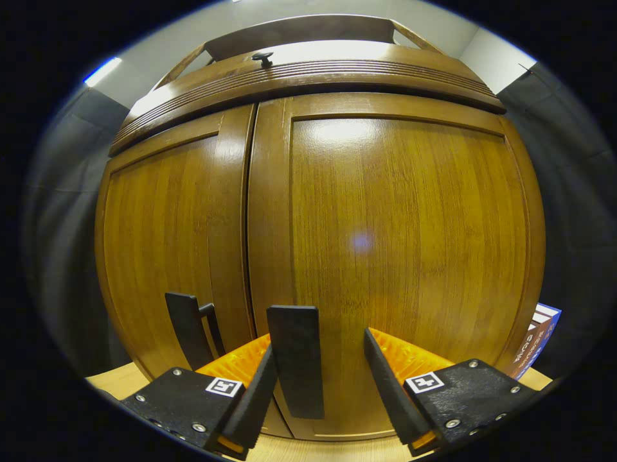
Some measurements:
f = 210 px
What is the depth value of the spot at 200,308 (mm)?
Answer:
137 mm
Camera distance of the spot at 385,347 (mm)?
Answer:
102 mm
Determine whether the spot at 457,172 is positioned at a distance of less than 70 mm from the camera. (yes/no)
Answer:
no
